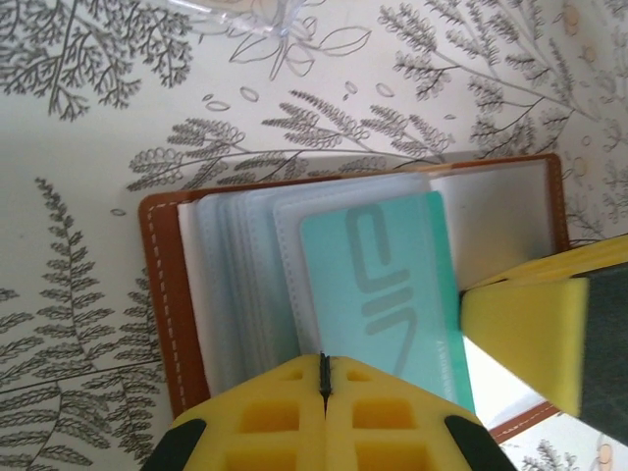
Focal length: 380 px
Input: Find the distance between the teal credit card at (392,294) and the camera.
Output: 11.0 cm
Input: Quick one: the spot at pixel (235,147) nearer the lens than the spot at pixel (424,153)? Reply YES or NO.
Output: YES
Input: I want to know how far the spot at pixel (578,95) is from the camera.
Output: 17.4 cm
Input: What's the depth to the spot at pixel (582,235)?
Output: 17.2 cm
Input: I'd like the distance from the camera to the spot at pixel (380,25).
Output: 13.1 cm
